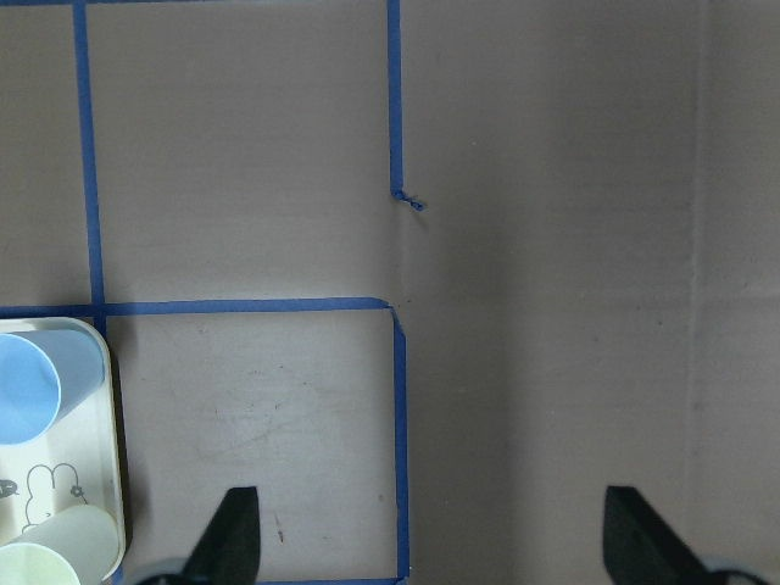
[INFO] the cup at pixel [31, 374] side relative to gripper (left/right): Left
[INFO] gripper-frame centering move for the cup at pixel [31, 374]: 30 cm left and 4 cm down
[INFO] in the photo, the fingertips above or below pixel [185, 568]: Above
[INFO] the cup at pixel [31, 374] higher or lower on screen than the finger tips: Higher
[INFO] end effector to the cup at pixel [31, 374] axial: 28 cm
